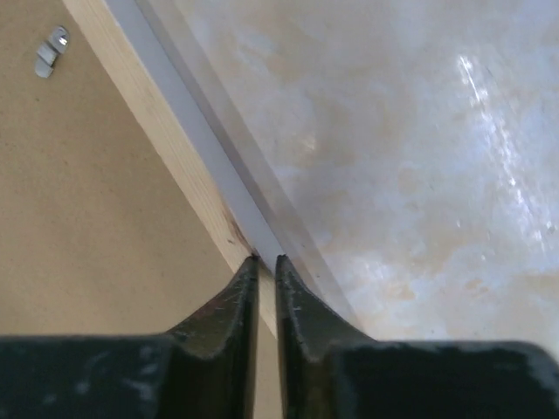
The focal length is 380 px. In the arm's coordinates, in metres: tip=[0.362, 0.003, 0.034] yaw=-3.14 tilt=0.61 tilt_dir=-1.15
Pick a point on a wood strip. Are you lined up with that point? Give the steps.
Wood strip: at (161, 131)
Spot straight below the gripper: (281, 245)
Offset right in the image ≈ -0.048 m
Offset up in the image ≈ 0.049 m
Image right, in the arm's axes = (cos(yaw), sin(yaw)) = (cos(-3.14), sin(-3.14)) = (-1.000, -0.002)
Image up, in the arm's axes = (-sin(yaw), cos(yaw)) = (0.002, -1.000)
Move = offset right × image right + offset up × image up = -0.048 × (-1.000, -0.002) + 0.049 × (0.002, -1.000) = (0.048, -0.049) m
New position = tip + move = (0.362, 0.003) + (0.048, -0.049) = (0.410, -0.046) m
Distance to move = √(0.048² + (-0.049)²) = 0.069 m
Lined up (within 0.02 m)? 0.069 ≥ 0.02, so no
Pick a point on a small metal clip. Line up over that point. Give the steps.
Small metal clip: at (48, 51)
Spot straight below the gripper: (281, 245)
Offset right in the image ≈ -0.101 m
Offset up in the image ≈ 0.080 m
Image right, in the arm's axes = (cos(yaw), sin(yaw)) = (cos(-3.14), sin(-3.14)) = (-1.000, -0.002)
Image up, in the arm's axes = (-sin(yaw), cos(yaw)) = (0.002, -1.000)
Move = offset right × image right + offset up × image up = -0.101 × (-1.000, -0.002) + 0.080 × (0.002, -1.000) = (0.101, -0.080) m
New position = tip + move = (0.362, 0.003) + (0.101, -0.080) = (0.463, -0.077) m
Distance to move = √(0.101² + (-0.080)²) = 0.129 m
Lined up before the move (within 0.02 m)? 0.129 ≥ 0.02, so no
